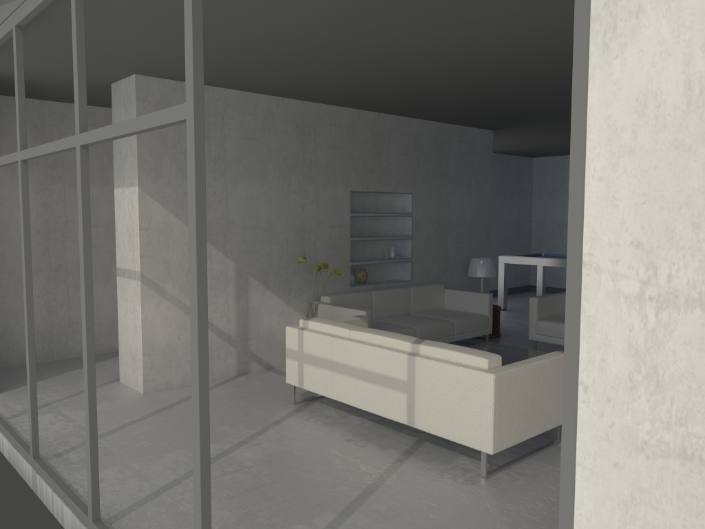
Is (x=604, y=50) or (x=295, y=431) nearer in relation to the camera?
(x=604, y=50)

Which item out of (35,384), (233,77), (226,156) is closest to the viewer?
(35,384)

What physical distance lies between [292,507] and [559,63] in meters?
3.42

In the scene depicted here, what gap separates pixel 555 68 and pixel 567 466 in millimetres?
4078

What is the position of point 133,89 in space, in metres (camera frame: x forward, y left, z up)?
(4.71, 1.68, 1.35)

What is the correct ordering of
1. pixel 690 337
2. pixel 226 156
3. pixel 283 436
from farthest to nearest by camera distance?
pixel 226 156 → pixel 283 436 → pixel 690 337

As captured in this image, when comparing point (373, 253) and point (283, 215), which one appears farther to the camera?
point (373, 253)

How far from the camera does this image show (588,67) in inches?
35.8

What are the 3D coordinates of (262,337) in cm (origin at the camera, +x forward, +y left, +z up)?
(561, 83, -67)

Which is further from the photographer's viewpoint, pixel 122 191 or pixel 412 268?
pixel 412 268

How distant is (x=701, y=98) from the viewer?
80cm

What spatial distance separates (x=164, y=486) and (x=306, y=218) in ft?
10.3

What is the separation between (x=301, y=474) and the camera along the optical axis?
337 centimetres

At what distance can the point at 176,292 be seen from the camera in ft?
16.5

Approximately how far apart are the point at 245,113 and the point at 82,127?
285cm

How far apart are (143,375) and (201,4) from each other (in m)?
3.68

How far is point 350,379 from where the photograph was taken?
408 centimetres

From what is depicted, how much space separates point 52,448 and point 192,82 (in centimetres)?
288

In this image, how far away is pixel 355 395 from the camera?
405cm

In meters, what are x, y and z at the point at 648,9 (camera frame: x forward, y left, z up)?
(0.84, -0.41, 0.35)

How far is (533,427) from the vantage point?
3.51 m

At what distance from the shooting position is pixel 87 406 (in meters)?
2.70

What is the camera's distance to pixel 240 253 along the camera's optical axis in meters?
5.40
